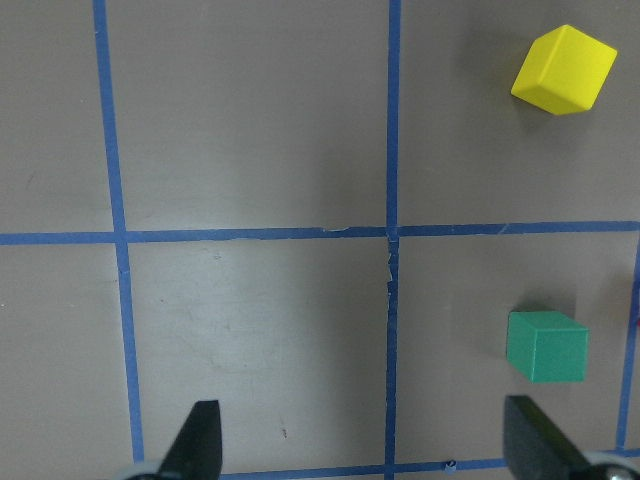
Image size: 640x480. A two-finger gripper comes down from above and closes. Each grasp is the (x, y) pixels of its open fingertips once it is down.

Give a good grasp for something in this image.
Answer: [[554, 23], [568, 121]]

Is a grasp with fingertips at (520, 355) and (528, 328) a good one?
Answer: No

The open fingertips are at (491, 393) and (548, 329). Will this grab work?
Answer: No

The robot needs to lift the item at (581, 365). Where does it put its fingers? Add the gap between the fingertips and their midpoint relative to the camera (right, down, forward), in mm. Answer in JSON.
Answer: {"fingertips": [[515, 376], [573, 312]], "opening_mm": 79, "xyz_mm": [205, 95, 429]}

